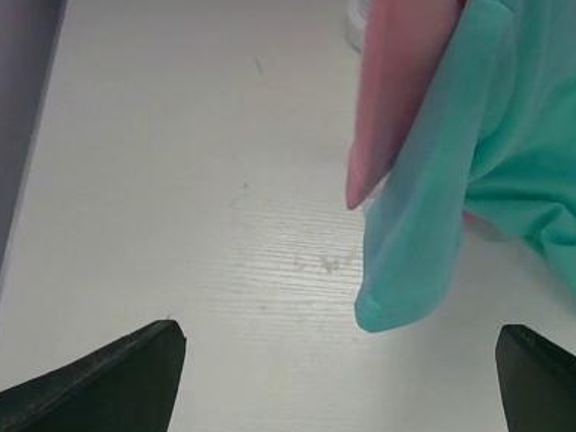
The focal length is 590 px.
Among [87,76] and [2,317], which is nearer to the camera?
[2,317]

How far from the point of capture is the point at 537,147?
17.14 inches

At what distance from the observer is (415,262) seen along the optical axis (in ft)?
0.803

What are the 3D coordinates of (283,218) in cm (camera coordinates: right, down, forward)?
(-0.3, 0.3, 48.8)

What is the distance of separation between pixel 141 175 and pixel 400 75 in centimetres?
36.4

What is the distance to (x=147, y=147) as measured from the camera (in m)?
0.536

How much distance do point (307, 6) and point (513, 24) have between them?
1.255 ft

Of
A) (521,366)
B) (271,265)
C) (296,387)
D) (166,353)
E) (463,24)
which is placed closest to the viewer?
(521,366)

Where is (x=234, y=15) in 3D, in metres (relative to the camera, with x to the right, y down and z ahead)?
(-0.048, -0.185, 0.569)

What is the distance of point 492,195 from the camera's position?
1.441 ft

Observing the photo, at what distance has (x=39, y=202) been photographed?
1.757 ft

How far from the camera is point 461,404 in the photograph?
41.2 cm

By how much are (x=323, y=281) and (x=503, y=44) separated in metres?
0.288

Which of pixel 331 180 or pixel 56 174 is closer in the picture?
pixel 331 180

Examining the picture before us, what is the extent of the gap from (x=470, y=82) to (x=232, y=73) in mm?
371

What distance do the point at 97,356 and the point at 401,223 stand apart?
144 mm

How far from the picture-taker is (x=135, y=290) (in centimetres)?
49.0

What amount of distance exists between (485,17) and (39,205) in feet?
1.463

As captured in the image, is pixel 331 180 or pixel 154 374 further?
pixel 331 180

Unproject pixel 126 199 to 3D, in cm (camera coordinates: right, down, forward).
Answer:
(-13.6, -1.3, 52.1)

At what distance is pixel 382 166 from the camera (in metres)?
0.238

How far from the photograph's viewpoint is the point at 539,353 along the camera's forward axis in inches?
4.34

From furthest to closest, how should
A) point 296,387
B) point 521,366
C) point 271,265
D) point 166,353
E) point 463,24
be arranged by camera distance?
point 271,265 > point 296,387 > point 463,24 > point 166,353 > point 521,366
